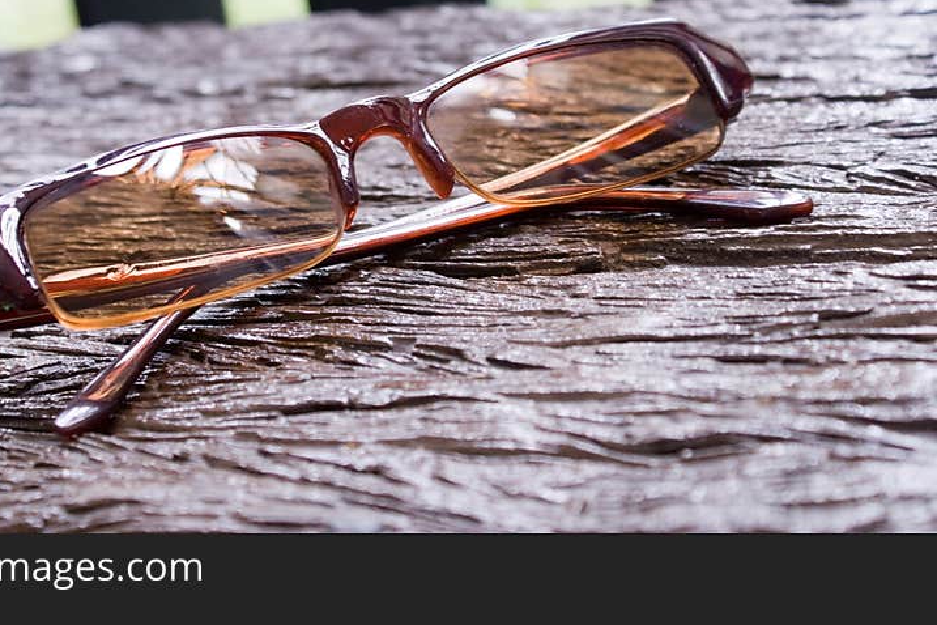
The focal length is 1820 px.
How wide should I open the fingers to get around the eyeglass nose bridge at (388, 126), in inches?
0.8 in.
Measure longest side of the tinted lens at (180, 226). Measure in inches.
2.0 in.
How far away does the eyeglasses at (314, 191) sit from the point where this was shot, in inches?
11.6 in.
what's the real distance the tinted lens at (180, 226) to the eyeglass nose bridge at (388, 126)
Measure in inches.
1.5 in.
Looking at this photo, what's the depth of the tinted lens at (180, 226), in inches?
11.6 in.
